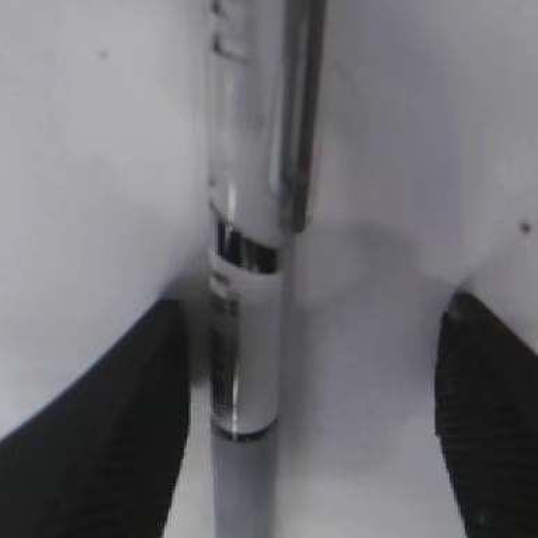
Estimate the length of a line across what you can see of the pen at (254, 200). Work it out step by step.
Physical span ≈ 1.6 cm
Edge pixels: (208, 200), (308, 200)
Span in pixels = 308 − 208 = 100 px
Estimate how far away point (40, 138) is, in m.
0.104
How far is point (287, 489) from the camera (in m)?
0.137
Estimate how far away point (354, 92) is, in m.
0.101
